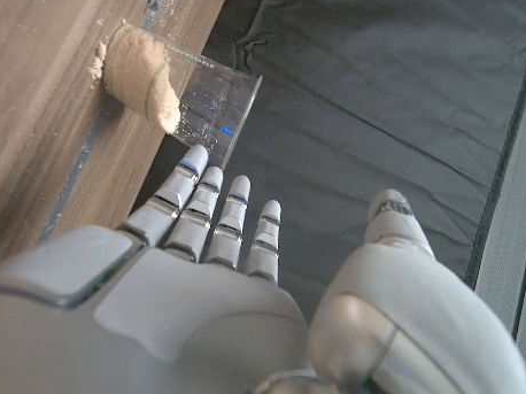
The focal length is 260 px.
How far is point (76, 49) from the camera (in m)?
0.175
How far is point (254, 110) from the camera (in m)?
0.559
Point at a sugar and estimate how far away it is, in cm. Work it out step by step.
Position in the image: (145, 80)
Edges: (127, 106), (165, 49)
Size in pixels = √((165 − 127)² + (106 − 49)²) = 69 px
Actual size ≈ 5.8 cm
Depth = focal length × actual size / size in pixels = 260 × 5.8 / 69 = 21.9 cm
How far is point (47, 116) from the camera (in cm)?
17.4
